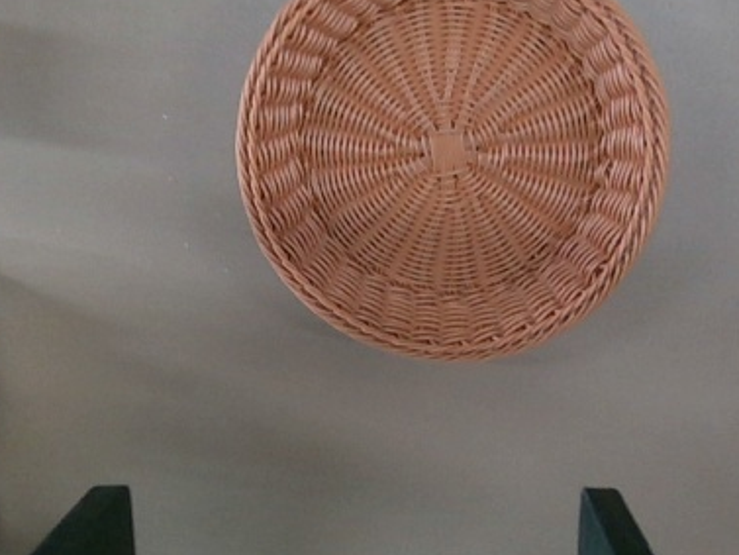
The three-part move needed to put the fingertips on the basket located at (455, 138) is 41mm right, 71mm up and 407mm forward.
